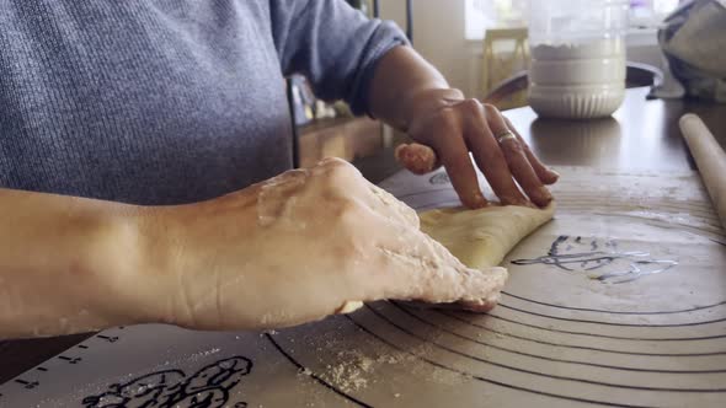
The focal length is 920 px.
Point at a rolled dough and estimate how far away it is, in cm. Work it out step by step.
Pixel: (482, 230)
Opposite edges: (423, 231), (551, 216)
Size in the image = sqrt((551 - 423)**2 + (231 - 216)**2) = 129 px
True size ~ 10.0 cm
Depth = focal length * true size / size in the image = 920 * 10.0 / 129 = 71.3 cm
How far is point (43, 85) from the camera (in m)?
0.707
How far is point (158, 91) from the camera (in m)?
0.775
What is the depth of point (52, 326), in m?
0.517
